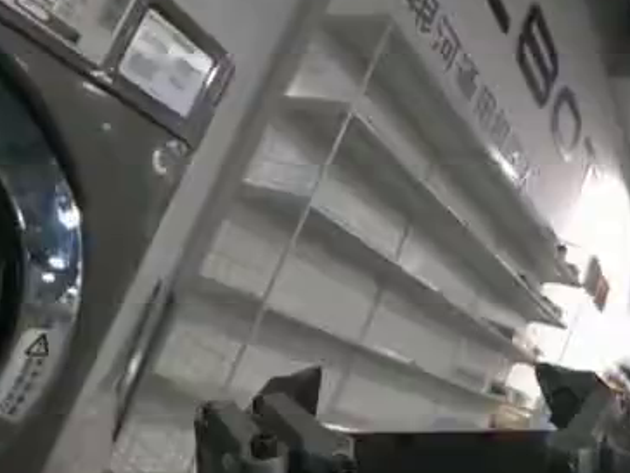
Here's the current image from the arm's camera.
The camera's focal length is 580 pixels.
### please estimate depth for the point at [606, 175]
Give it in metres. Tell me briefly.
4.94 m or so.

### please estimate depth for the point at [416, 80]
Give it in metres. Tell me briefly.
2.20 m or so.

### please estimate depth for the point at [109, 151]
Give it in metres. Tell me briefly.
0.70 m or so.

### please estimate depth for the point at [302, 35]
Give it in metres. Tell me briefly.
2.06 m or so.

### please estimate depth for the point at [97, 394]
Give it in metres. Tell me briefly.
1.84 m or so.

### please estimate depth for the point at [158, 193]
Give it in metres. Tell me briefly.
0.76 m or so.

### Give me the range from the camera to the point at [501, 203]. Give it in metres. Answer in a sentence.
The camera is 3.27 m from the point at [501, 203].

